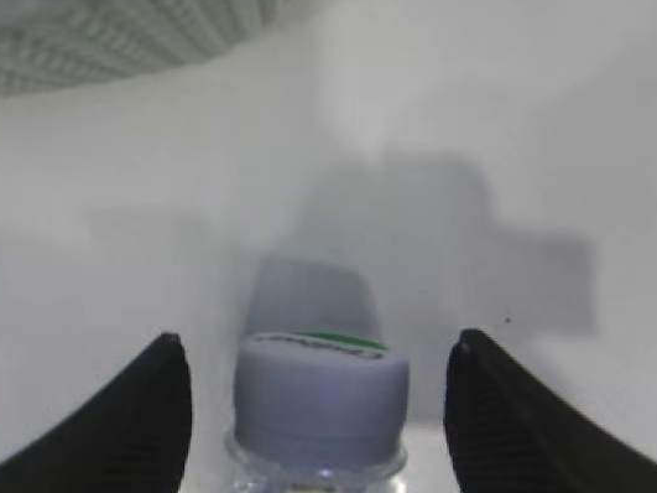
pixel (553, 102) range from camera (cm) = 14.0
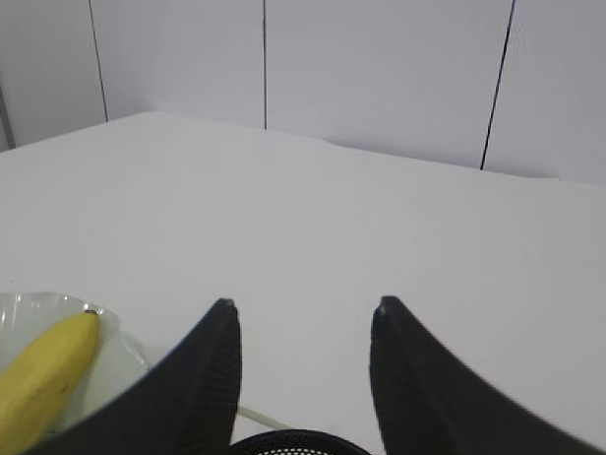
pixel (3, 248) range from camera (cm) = 51.4
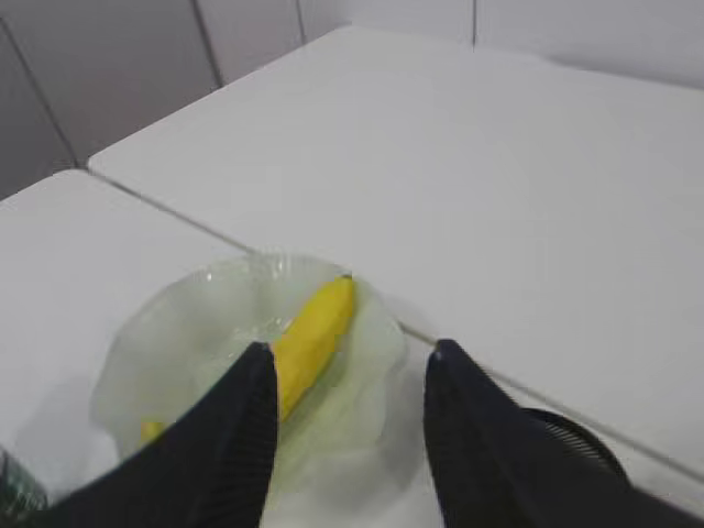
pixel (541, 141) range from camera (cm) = 68.7
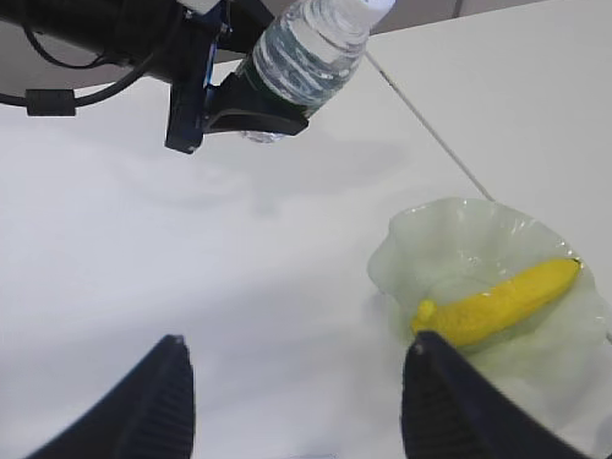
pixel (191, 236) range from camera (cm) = 65.6
